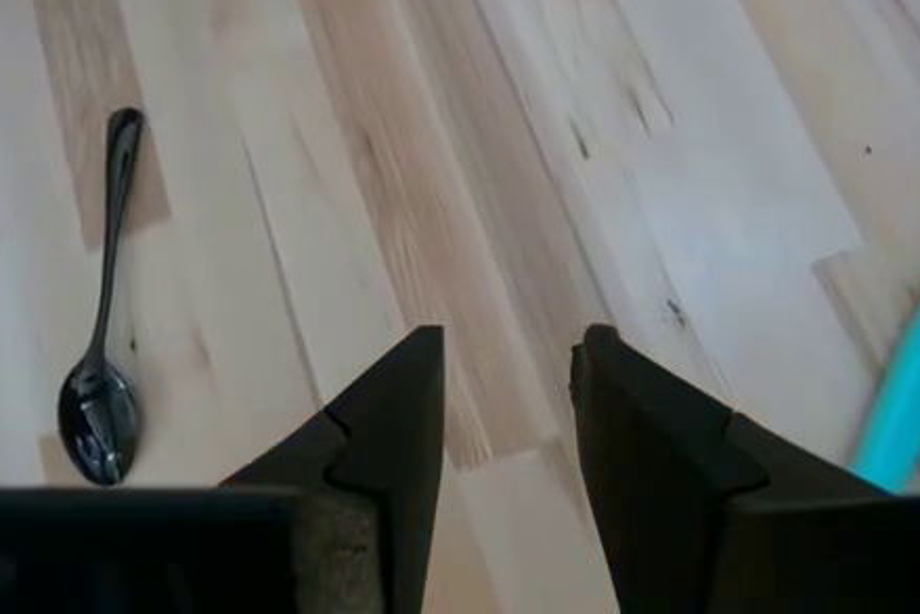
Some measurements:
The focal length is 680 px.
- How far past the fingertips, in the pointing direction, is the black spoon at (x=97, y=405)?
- 15.1 cm.
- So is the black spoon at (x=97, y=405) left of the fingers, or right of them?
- Left.
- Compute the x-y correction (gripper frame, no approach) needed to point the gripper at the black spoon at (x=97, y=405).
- 16.0 cm to the left, 11.2 cm down.
